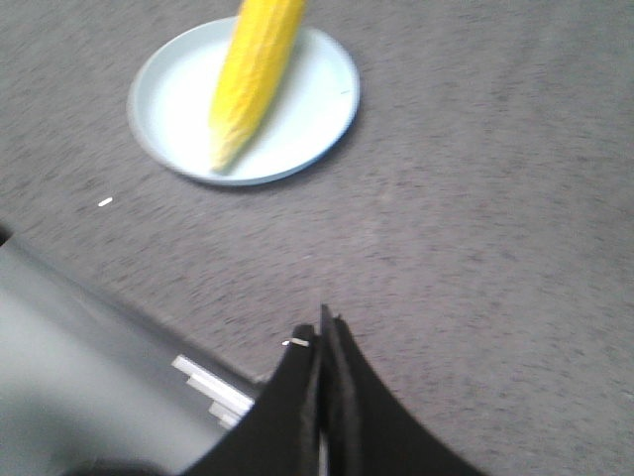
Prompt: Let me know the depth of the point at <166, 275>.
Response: Approx. 339mm.

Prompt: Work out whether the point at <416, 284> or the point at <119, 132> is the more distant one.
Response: The point at <119, 132>.

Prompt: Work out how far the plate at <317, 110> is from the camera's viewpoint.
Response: Approx. 415mm.

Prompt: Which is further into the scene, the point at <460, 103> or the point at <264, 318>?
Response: The point at <460, 103>.

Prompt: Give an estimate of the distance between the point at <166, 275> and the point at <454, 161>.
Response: Approx. 238mm.

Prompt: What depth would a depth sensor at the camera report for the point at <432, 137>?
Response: Approx. 406mm.

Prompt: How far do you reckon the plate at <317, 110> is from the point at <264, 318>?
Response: Approx. 187mm.

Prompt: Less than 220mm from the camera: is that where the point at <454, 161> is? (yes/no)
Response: No.

